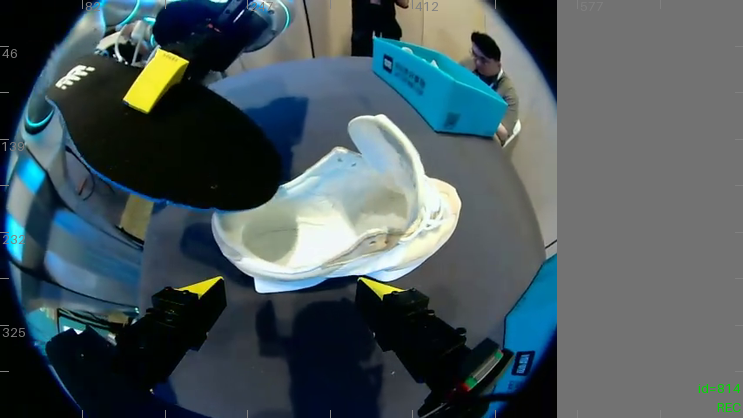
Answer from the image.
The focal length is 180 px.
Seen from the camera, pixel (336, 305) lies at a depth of 0.19 m.
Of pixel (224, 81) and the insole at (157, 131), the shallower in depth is the insole at (157, 131).
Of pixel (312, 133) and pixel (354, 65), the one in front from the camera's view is pixel (312, 133).
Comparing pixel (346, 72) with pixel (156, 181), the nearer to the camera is pixel (156, 181).
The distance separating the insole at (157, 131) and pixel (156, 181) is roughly 0.03 m.
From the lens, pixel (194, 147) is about 0.08 m away.
